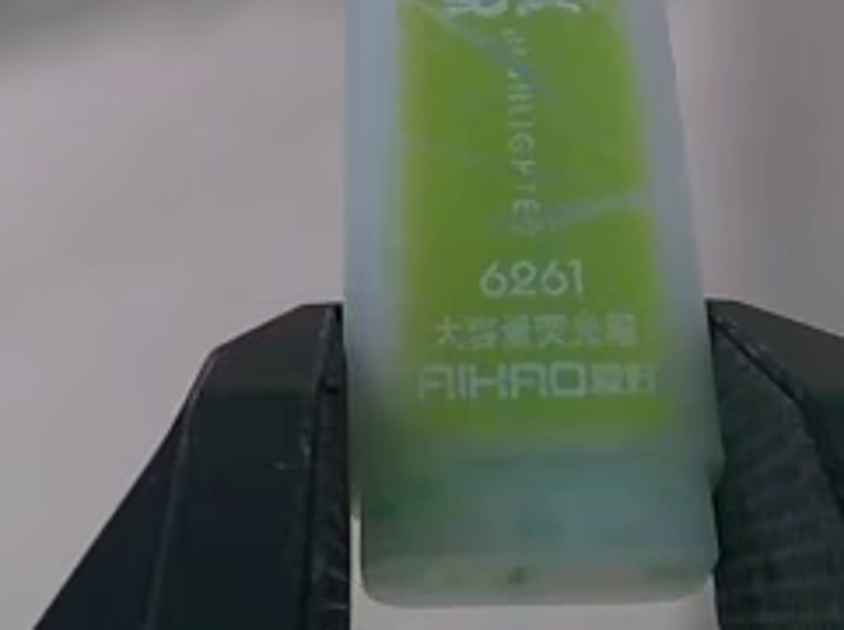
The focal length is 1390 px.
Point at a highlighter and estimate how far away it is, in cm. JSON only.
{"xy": [506, 26], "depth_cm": 9.6}
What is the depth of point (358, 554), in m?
0.086
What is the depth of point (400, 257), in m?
0.090
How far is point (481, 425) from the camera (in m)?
0.085
